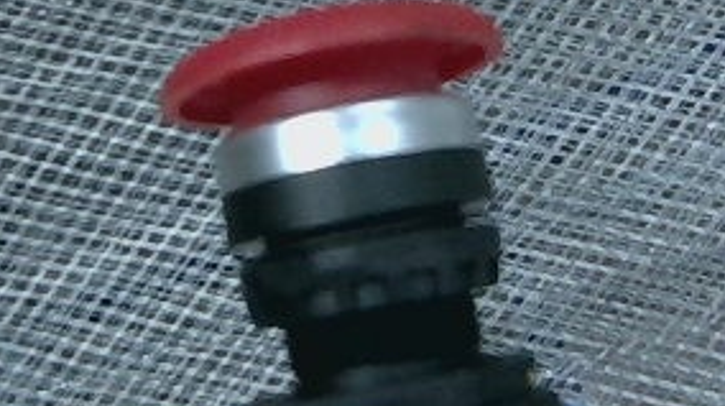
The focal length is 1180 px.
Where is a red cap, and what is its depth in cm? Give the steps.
Pixel: (379, 47)
Edges: (161, 90), (497, 26)
Size in the image = √((497 − 161)² + (90 − 26)²) = 342 px
Actual size ≈ 3.9 cm
Distance from the camera = focal length × actual size ÷ size in the image = 1180 × 3.9 ÷ 342 = 13.5 cm
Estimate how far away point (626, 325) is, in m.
0.300
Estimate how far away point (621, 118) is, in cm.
29.5
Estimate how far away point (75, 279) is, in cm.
29.3
